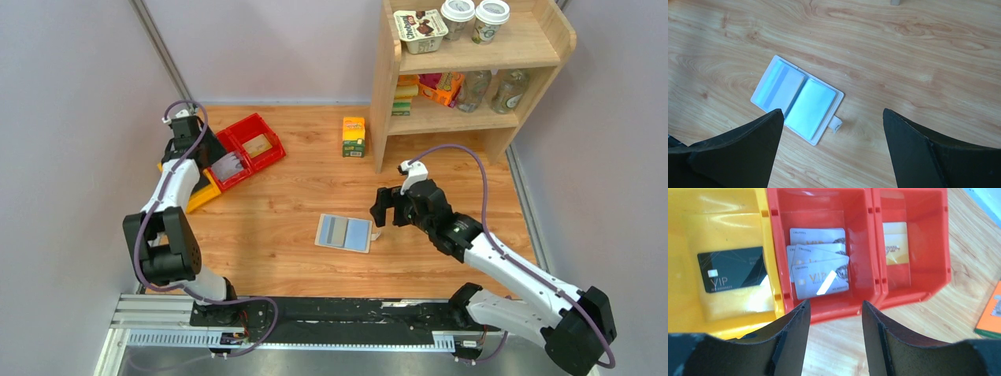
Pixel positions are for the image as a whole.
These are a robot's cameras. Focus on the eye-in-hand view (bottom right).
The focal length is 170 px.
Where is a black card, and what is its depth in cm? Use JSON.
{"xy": [733, 268], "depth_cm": 23.4}
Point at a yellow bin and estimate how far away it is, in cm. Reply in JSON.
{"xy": [683, 286], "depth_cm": 20.2}
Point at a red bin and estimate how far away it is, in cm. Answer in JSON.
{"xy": [825, 313], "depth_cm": 23.7}
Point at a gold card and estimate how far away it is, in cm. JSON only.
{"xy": [895, 243], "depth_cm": 30.4}
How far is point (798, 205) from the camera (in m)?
0.24
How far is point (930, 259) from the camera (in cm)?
27.4
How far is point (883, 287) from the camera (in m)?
0.22
